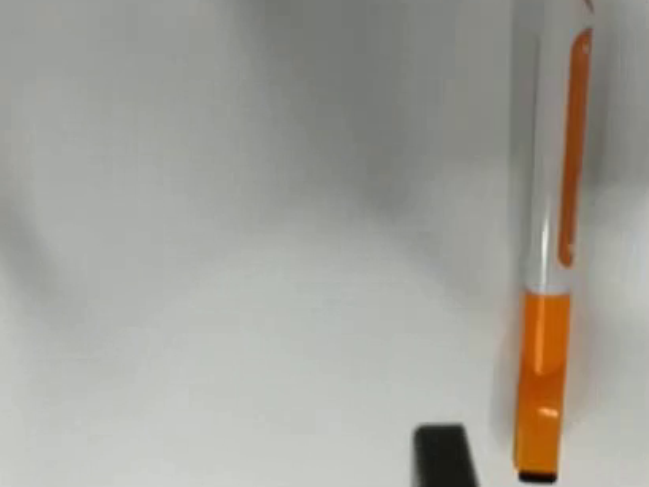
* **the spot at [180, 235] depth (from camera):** 0.268 m
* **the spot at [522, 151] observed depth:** 0.251 m
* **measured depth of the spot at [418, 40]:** 0.245 m
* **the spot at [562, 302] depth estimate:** 0.248 m
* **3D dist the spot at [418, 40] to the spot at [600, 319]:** 0.076 m
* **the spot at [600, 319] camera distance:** 0.265 m
